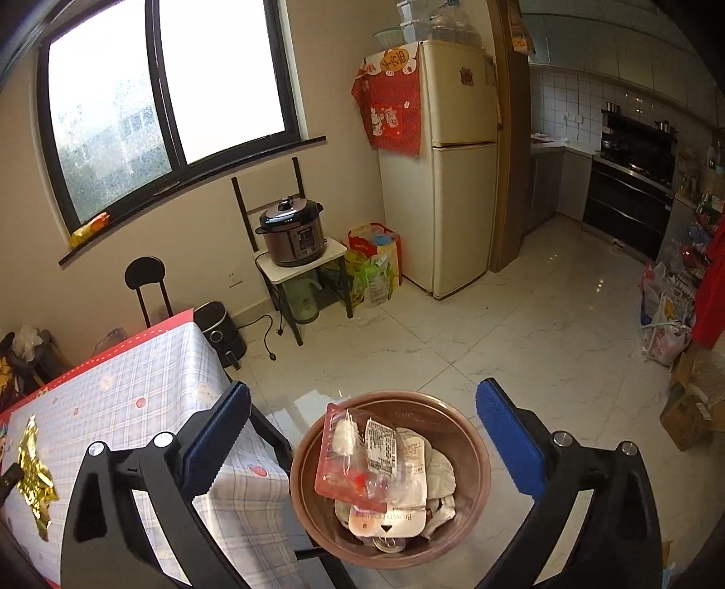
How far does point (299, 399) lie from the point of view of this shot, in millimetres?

That's 1198 millimetres.

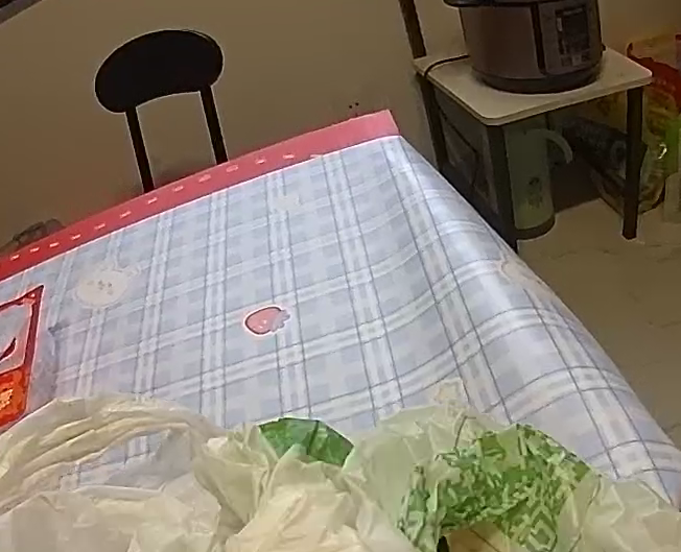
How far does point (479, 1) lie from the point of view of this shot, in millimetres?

That's 1074 millimetres.

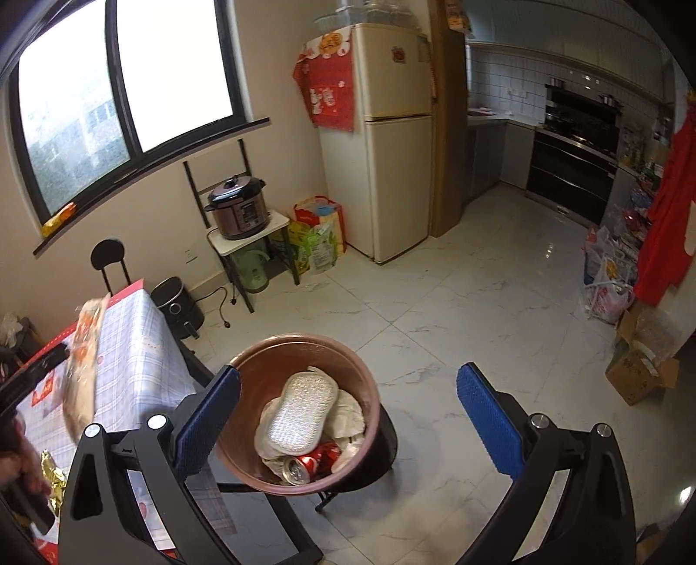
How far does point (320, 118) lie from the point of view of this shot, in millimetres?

That's 1273 millimetres.

